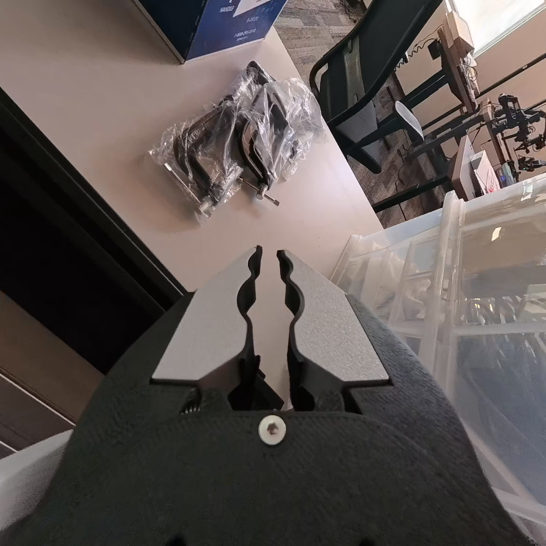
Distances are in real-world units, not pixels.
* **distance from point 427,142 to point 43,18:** 393 centimeters
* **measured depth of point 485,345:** 19 centimeters
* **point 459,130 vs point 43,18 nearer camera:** point 43,18
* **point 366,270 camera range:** 38 centimeters
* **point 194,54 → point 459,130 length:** 339 centimeters
